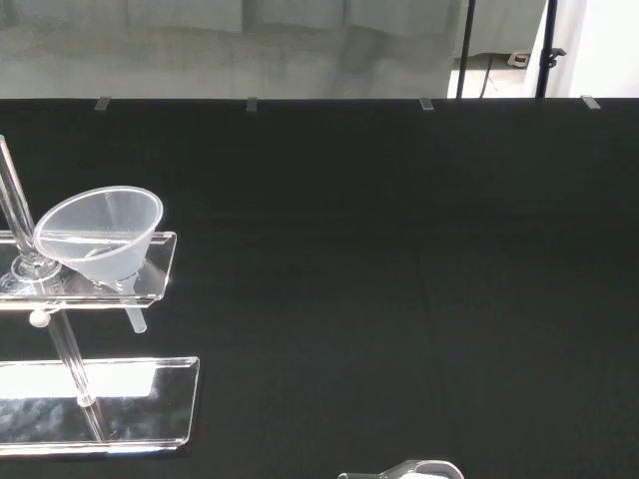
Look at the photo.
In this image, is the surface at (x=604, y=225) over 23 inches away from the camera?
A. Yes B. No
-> A. Yes
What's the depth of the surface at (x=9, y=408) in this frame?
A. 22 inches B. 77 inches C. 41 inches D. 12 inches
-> A. 22 inches
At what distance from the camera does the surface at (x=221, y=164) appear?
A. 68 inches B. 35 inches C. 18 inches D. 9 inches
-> B. 35 inches
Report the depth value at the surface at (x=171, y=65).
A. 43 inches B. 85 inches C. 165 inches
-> A. 43 inches
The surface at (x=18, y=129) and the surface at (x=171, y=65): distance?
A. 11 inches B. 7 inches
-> A. 11 inches
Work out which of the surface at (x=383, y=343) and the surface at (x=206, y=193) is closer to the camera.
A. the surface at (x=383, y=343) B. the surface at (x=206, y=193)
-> A. the surface at (x=383, y=343)
